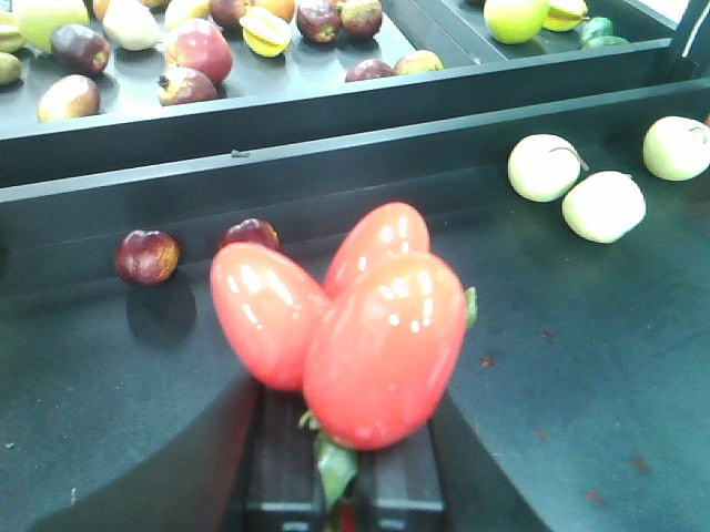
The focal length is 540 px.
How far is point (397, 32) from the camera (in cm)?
104.0
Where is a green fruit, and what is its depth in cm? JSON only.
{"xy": [40, 17], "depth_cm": 87.1}
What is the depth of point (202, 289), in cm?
59.3
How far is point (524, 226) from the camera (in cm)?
67.3
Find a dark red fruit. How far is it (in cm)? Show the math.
Location: (146, 259)
Edge pixels: (145, 285), (149, 231)
Span in the image = √((149 − 145)² + (285 − 231)²) = 54 px
Actual span ≈ 5.6 cm
Depth = focal length × actual span ÷ span in the image = 540 × 5.6 ÷ 54 = 56.0 cm
